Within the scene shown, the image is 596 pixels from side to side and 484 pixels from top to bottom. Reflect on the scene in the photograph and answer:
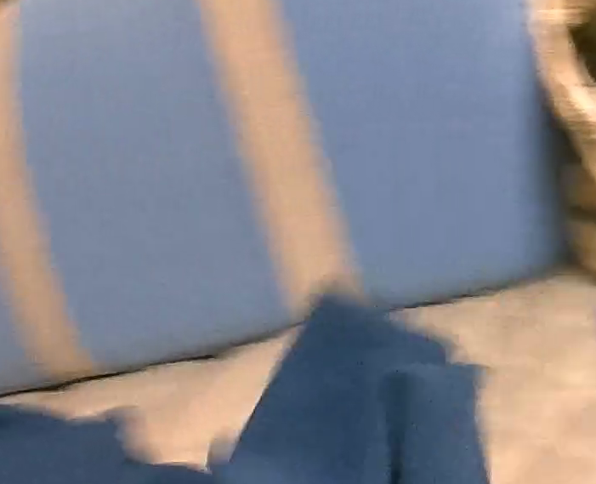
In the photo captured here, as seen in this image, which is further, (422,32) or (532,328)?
(422,32)

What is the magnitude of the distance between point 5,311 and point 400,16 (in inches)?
13.70

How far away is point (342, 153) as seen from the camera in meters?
0.384

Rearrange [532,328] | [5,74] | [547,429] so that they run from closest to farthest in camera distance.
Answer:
[547,429], [532,328], [5,74]

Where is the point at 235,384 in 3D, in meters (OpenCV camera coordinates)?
(-0.036, 0.079, 0.348)

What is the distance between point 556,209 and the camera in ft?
1.238

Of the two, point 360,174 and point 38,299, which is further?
point 38,299

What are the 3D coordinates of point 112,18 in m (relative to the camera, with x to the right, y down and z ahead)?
(-0.124, -0.156, 0.400)

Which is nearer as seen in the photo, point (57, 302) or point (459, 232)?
point (459, 232)

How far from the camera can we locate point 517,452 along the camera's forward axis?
0.820ft

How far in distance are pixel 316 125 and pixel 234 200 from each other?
0.228ft

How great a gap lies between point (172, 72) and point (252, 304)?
0.531ft

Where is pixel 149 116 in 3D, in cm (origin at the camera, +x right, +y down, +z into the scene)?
(-9.5, -8.4, 40.0)

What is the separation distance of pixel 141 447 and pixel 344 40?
265 millimetres

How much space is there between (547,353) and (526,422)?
5.2 centimetres

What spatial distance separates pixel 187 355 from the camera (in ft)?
1.433

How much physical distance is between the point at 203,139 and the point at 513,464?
0.870ft

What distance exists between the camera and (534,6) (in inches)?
13.91

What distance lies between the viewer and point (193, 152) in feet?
1.307

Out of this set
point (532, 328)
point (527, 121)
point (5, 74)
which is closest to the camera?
point (532, 328)

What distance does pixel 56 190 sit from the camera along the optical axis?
42.0cm

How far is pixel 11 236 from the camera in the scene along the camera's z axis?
434mm

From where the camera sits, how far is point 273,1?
378 mm
